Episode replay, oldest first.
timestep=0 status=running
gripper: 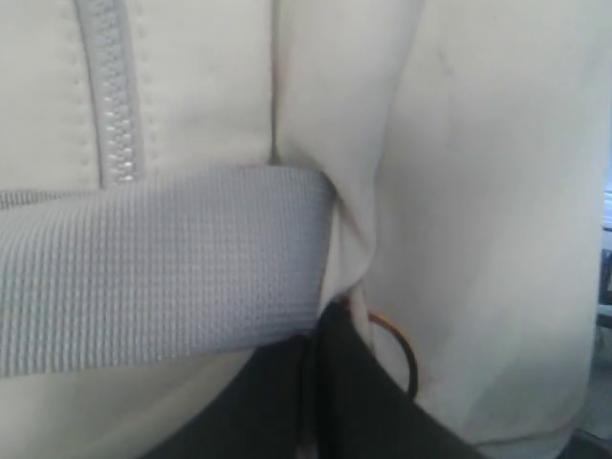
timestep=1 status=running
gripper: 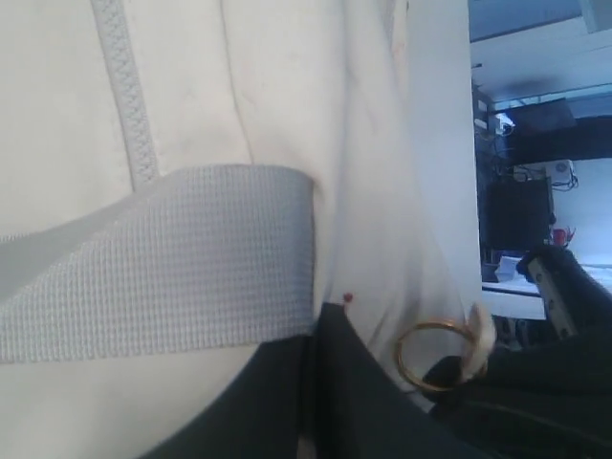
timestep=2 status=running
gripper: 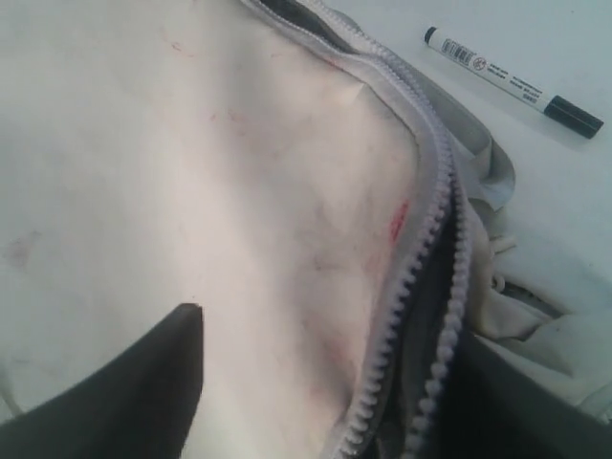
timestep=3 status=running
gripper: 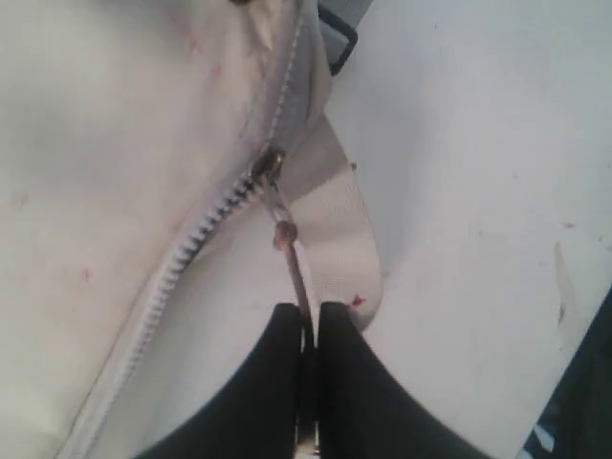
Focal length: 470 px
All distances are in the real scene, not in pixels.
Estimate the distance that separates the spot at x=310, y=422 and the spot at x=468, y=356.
7.8 in

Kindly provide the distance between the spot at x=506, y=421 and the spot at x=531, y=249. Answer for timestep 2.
9.3 in

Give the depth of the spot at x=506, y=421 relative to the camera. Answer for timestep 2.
2.8 in

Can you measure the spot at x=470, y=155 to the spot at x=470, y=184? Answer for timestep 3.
0.7 in

